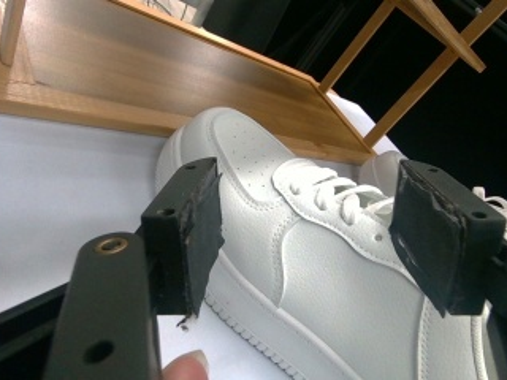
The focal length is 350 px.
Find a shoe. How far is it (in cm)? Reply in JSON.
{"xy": [312, 290], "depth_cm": 17.1}
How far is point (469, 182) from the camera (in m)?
1.221
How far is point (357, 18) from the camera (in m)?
1.596
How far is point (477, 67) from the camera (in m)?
0.433
